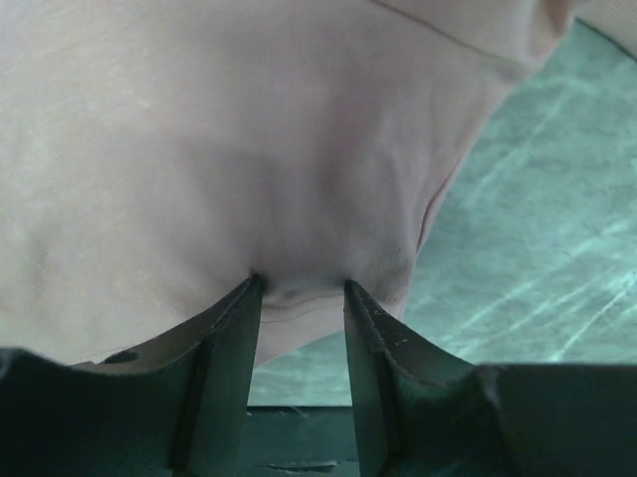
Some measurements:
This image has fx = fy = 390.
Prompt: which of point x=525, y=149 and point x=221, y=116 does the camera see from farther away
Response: Point x=525, y=149

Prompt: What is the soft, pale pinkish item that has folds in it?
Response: A piece of cloth

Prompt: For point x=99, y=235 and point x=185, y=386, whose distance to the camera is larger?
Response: Point x=99, y=235

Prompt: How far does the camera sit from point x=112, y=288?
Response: About 14.4 centimetres

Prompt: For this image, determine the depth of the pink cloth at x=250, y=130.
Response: About 11.0 centimetres

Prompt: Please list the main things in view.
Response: Pinkish cloth, green streaked surface, dark gripper fingers

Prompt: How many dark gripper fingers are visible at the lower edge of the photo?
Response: Two

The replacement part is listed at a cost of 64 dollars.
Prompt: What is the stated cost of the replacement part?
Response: The replacement part costs 64 dollars.

